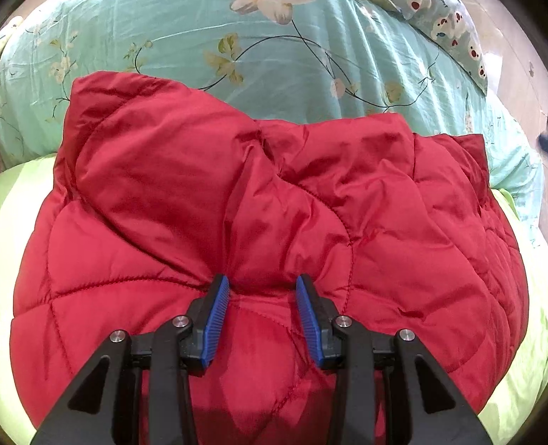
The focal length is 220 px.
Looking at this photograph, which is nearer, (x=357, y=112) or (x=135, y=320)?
(x=135, y=320)

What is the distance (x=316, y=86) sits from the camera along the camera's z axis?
0.847 feet

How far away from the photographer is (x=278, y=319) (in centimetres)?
10.9

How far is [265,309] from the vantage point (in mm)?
113

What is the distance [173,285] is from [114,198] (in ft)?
0.203

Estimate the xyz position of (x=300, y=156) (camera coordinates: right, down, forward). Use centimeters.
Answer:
(1.7, -4.1, 13.4)

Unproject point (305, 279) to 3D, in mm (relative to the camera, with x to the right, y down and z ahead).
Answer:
(16, 29, 107)

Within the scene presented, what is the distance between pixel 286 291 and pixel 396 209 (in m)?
0.084

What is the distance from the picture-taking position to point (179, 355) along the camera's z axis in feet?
0.180

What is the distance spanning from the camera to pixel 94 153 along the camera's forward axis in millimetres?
99

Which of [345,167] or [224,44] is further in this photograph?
[224,44]

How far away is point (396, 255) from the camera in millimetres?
114

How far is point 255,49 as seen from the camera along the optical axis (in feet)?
0.683

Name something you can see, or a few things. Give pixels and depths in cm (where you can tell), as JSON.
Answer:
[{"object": "red quilted puffer jacket", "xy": [272, 212], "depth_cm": 11.7}, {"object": "bear-print pillow", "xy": [456, 25]}, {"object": "teal floral duvet", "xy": [272, 64], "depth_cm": 22.7}, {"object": "lime green bedsheet", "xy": [11, 212]}]

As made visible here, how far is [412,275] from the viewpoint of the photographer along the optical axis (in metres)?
0.107

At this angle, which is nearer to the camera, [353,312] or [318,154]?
[353,312]

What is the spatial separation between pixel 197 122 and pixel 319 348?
0.415ft

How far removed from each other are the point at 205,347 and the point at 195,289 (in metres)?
0.057
